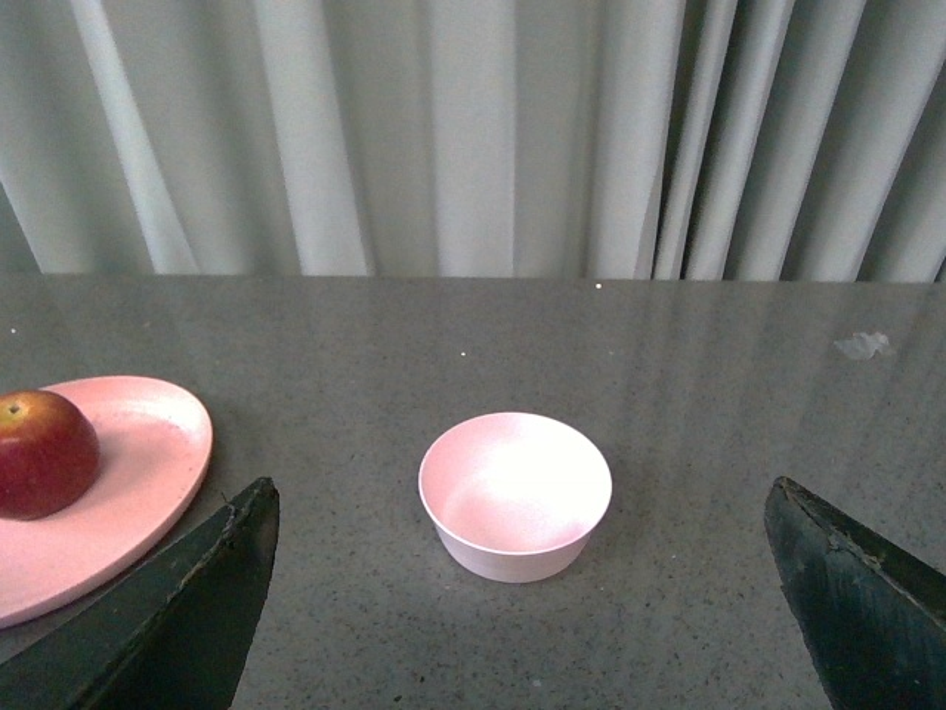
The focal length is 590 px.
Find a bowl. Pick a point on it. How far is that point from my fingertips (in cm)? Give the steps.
Where the fingertips would meet: at (519, 494), depth ≈ 10.0 cm
Bowl: at (515, 494), depth ≈ 42.3 cm
Forward = object depth - fingertip depth = 42.3 - 10.0 = 32.3 cm
Right of the fingertips ≈ 2.2 cm
Down from the fingertips ≈ 7.3 cm
Distance = √(forward² + right² + down²) = √(32.3² + 2.2² + 7.3²) = 33.2 cm
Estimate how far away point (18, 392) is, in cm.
39.7
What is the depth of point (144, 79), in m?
0.602
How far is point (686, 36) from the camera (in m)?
0.566
